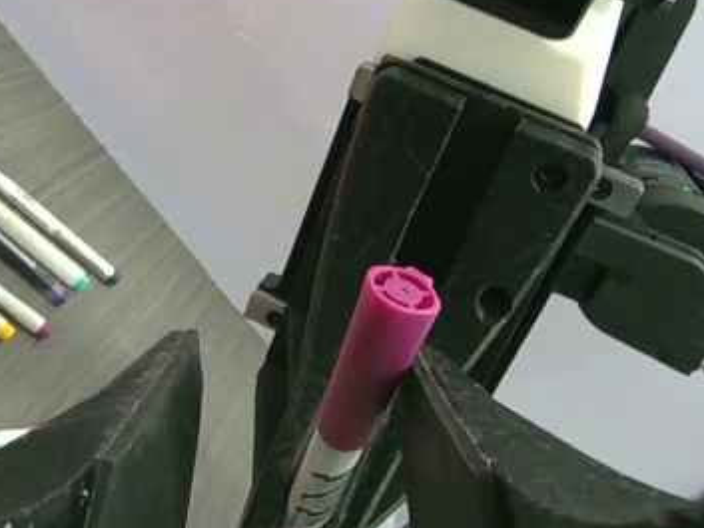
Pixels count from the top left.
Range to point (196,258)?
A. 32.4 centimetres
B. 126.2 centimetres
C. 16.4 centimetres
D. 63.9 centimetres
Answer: D
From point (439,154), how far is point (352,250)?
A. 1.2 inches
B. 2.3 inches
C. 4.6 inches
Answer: A
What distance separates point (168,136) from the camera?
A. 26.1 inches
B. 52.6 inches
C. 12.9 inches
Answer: A
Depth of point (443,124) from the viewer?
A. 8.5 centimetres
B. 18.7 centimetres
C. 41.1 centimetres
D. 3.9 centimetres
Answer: B
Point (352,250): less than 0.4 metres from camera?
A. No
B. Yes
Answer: B
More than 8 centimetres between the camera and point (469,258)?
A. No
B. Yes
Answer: B
